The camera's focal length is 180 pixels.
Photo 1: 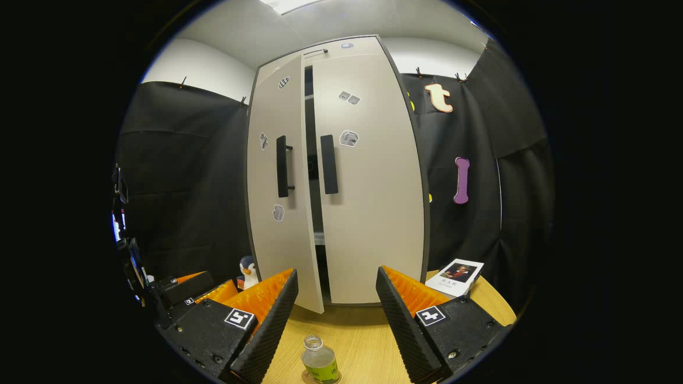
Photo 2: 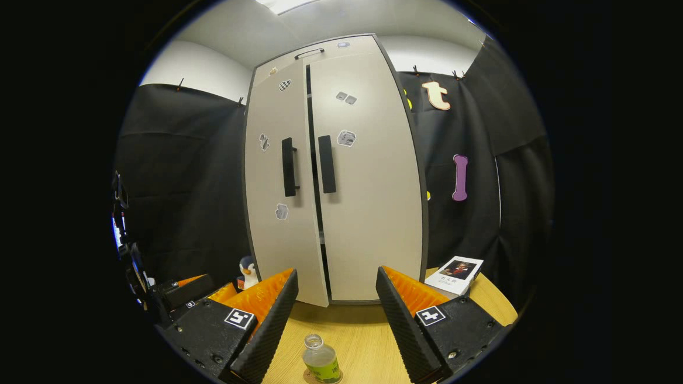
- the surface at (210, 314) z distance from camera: 4.6 cm.
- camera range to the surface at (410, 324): 5.8 cm.
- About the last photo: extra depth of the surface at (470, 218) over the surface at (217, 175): 13.4 cm.
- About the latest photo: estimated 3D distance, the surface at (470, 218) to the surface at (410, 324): 103.8 cm.
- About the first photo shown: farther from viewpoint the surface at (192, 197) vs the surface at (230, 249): The surface at (230, 249).
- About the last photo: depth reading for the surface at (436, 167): 83.4 cm.
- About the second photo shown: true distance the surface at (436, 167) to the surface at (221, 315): 99.7 cm.
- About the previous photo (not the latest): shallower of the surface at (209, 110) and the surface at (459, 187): The surface at (209, 110).
